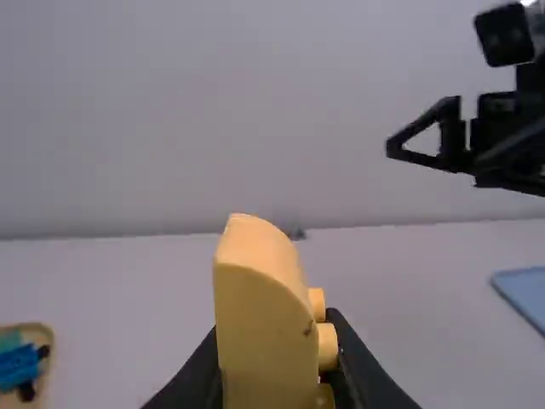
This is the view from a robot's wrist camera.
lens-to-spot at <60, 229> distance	53.7 centimetres.
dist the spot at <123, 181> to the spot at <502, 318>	66.4 centimetres.
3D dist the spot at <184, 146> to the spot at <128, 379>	32.6 centimetres.
